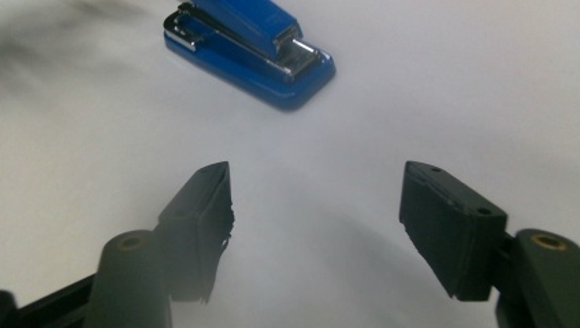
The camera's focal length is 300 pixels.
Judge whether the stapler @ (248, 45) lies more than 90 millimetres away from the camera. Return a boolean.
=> True
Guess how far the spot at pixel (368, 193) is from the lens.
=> Approx. 143 millimetres.
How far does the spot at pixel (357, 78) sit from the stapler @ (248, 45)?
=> Approx. 71 millimetres.
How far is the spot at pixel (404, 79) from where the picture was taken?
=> Approx. 183 millimetres.
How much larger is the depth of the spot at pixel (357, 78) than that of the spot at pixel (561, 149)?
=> Approx. 41 millimetres.
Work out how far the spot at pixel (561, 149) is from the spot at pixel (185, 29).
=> Approx. 234 millimetres.
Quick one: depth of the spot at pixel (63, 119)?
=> Approx. 194 millimetres.
